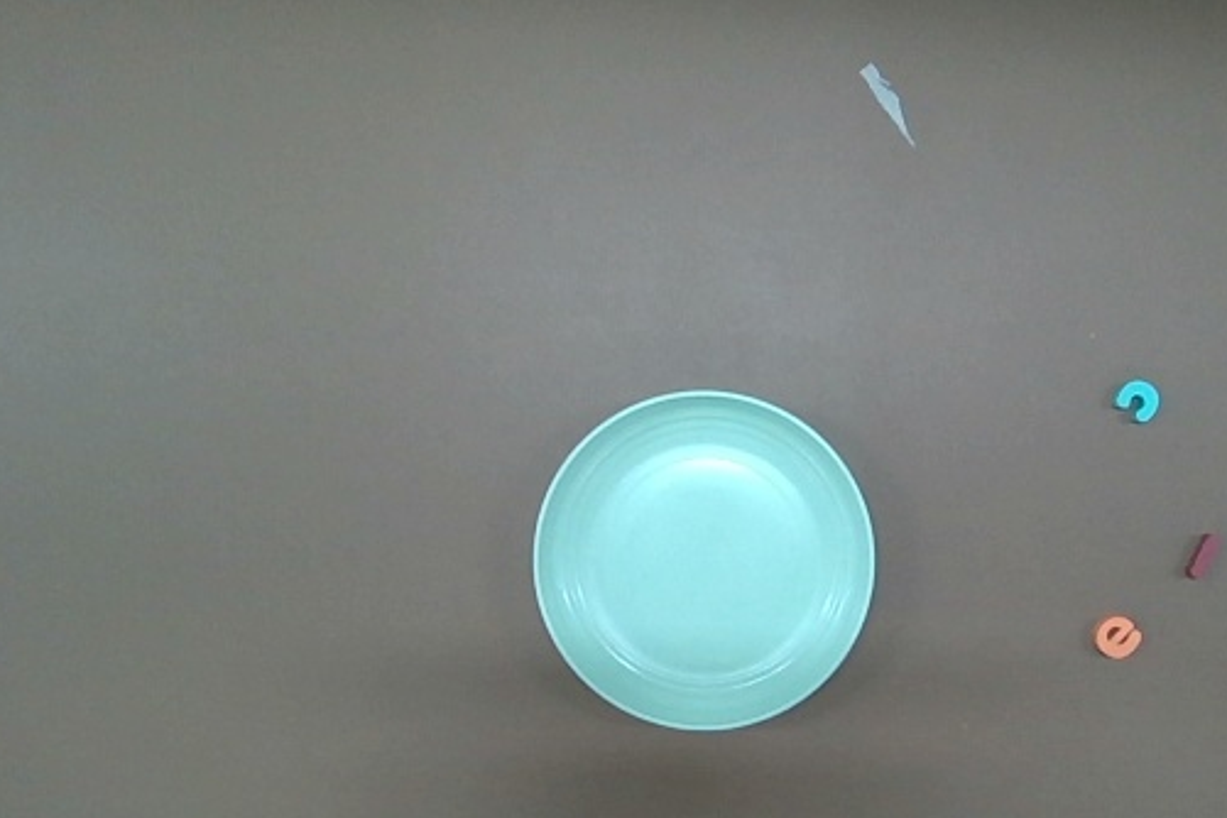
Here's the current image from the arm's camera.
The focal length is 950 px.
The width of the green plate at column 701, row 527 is 7.7 inches.
